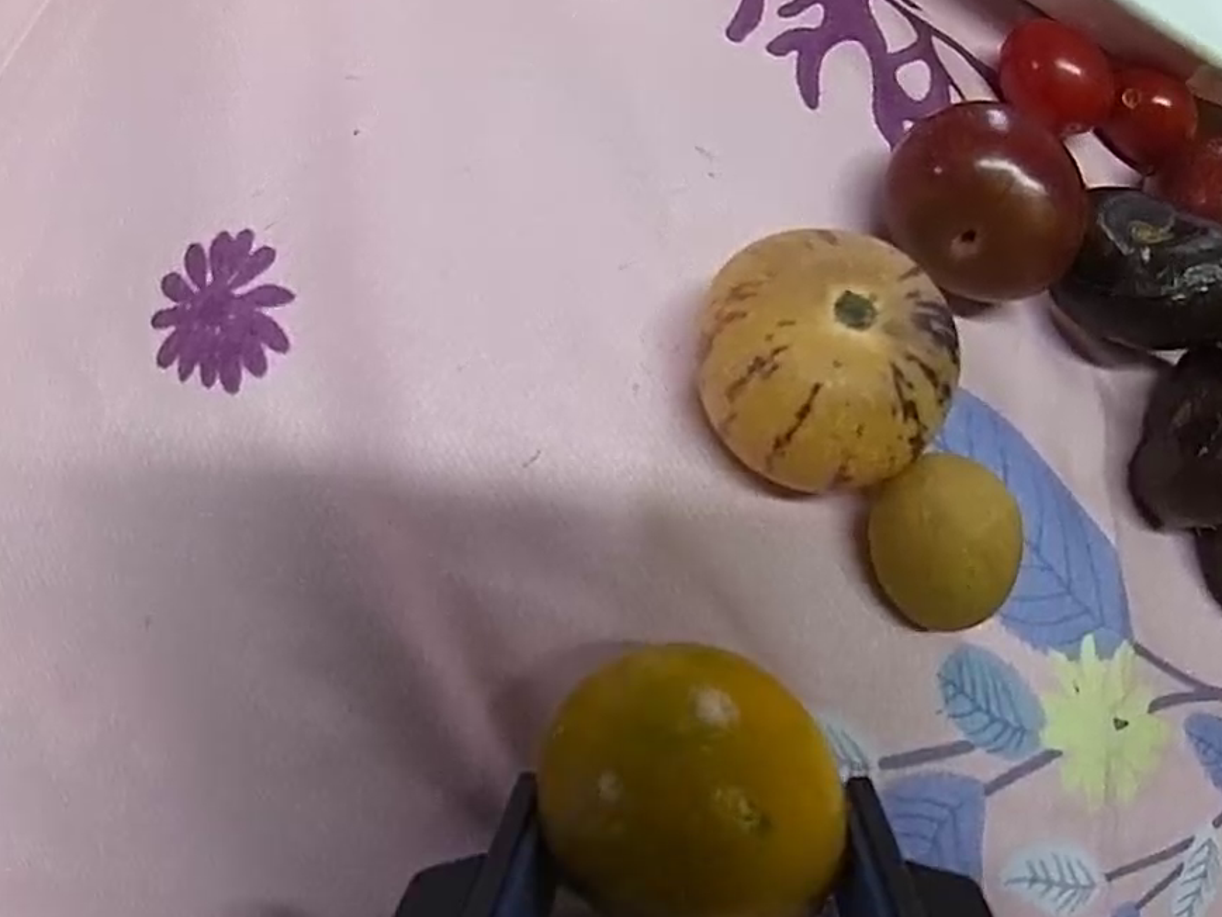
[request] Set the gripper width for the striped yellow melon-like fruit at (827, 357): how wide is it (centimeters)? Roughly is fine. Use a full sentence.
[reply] The real width of the striped yellow melon-like fruit at (827, 357) is roughly 4 centimeters.
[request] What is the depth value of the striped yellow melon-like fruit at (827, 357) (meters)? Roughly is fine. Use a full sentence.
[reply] In this image, the depth of the striped yellow melon-like fruit at (827, 357) is roughly 0.12 meters.
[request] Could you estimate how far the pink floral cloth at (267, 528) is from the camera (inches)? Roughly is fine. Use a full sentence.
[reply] The pink floral cloth at (267, 528) appears at a camera distance of 5 inches.
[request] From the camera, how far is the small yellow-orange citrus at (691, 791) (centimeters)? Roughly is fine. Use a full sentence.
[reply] The estimated depth of the small yellow-orange citrus at (691, 791) from the camera is 10 centimeters.
